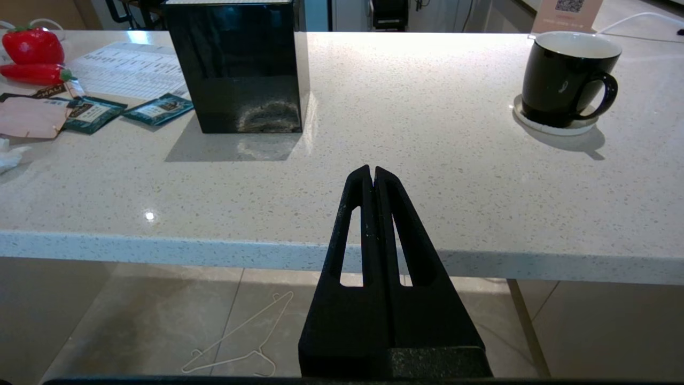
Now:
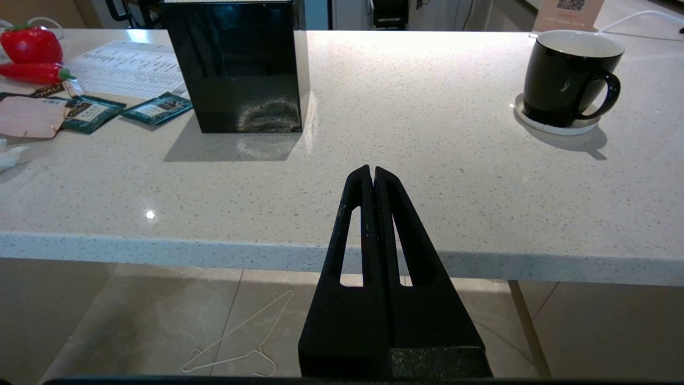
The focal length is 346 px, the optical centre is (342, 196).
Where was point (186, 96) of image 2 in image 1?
[187, 97]
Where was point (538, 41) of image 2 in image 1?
[537, 43]
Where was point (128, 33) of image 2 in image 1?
[129, 34]
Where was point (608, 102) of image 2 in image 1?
[606, 103]
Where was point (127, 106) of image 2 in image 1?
[128, 106]
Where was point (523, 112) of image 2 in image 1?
[522, 113]
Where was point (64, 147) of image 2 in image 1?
[66, 148]
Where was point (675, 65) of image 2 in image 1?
[672, 66]
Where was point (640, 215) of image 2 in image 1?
[638, 214]
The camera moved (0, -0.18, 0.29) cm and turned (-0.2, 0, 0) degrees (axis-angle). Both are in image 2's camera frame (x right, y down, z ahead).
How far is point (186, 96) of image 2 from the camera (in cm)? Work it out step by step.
In image 1: (187, 97)
Lens distortion: small
Corrected for the turn = (187, 97) rotated by (0.2, 0, 0) degrees = (187, 96)
Parallax in x = 187 - 186 = 1 px, too small to triangulate
Depth by eye ≈ 53.4 cm
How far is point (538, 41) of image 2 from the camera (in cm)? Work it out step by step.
In image 1: (537, 43)
Lens distortion: small
Corrected for the turn = (537, 43) rotated by (0.2, 0, 0) degrees = (537, 42)
Parallax in x = 537 - 538 = -1 px, too small to triangulate
Depth by eye ≈ 41.5 cm
